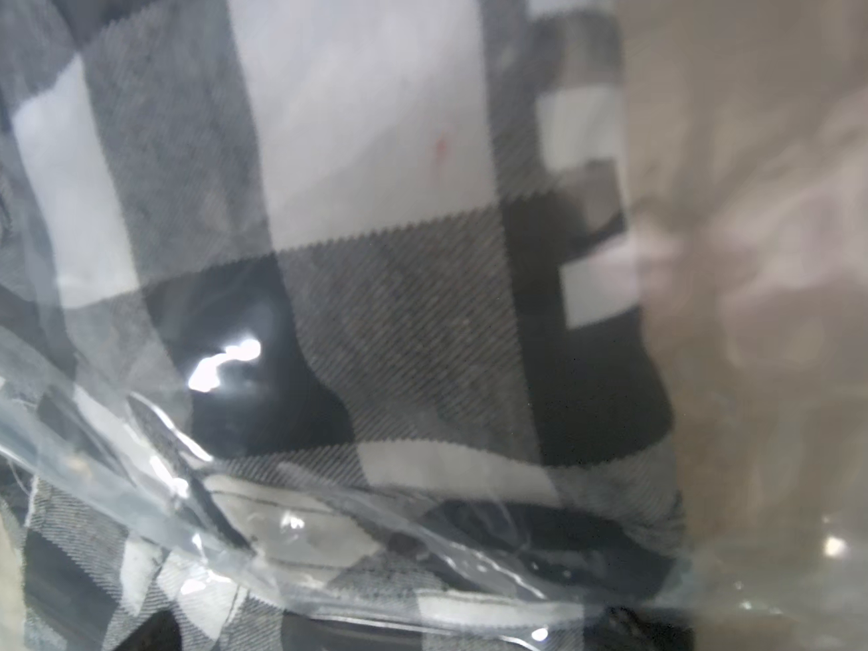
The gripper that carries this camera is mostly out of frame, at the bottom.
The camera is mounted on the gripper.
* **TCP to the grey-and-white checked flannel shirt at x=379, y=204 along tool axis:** 0.016m
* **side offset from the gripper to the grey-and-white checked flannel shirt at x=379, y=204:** Left: 0.002m
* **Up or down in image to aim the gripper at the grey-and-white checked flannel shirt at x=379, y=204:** Up
